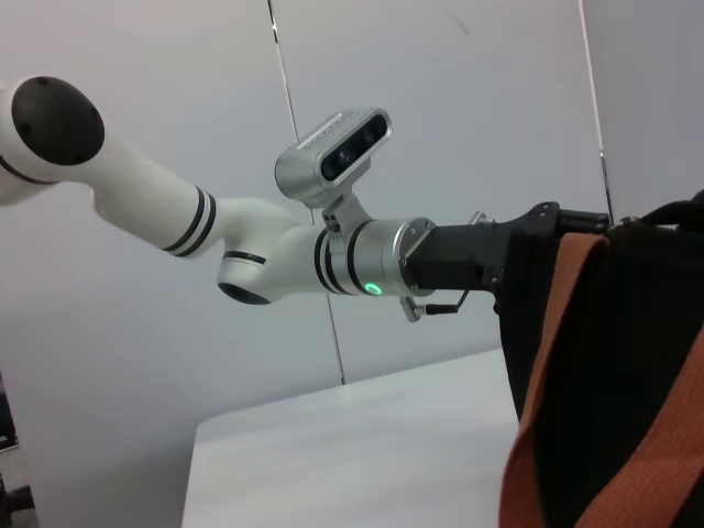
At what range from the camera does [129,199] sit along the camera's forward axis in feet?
1.652

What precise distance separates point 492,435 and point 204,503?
0.257 m

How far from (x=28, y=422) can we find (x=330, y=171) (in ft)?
1.789

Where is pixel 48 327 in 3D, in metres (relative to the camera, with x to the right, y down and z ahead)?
(-0.363, 0.072, 0.786)

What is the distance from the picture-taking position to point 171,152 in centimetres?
79.8

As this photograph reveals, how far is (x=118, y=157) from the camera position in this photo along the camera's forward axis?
0.489 m

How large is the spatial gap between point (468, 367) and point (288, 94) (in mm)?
404

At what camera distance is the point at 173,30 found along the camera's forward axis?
2.585ft

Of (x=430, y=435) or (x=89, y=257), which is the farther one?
(x=89, y=257)

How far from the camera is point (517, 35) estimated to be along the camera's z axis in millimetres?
870

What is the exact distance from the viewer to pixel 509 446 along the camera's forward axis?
1.873ft

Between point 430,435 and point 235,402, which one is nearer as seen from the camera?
point 430,435

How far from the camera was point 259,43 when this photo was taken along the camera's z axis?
0.809 meters

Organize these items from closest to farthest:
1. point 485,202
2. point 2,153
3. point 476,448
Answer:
point 2,153 < point 476,448 < point 485,202

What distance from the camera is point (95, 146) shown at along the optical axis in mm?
470

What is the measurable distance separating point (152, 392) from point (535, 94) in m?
0.617

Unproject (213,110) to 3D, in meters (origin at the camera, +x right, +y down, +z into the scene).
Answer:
(-0.175, -0.187, 0.804)
